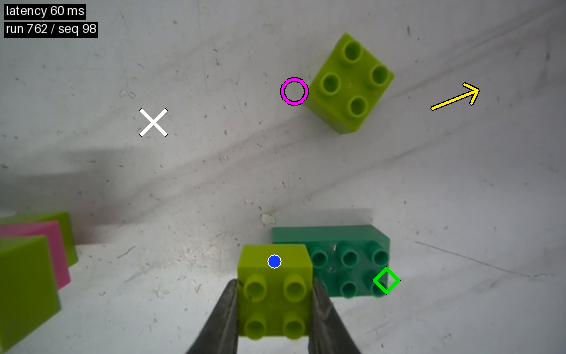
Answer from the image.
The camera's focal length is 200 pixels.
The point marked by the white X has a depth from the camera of 113 millimetres.
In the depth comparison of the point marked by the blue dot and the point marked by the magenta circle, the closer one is the point marked by the blue dot.
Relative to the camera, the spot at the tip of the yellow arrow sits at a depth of 116 millimetres.
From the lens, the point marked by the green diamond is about 104 millimetres away.
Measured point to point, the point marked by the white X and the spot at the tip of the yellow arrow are 189 millimetres apart.
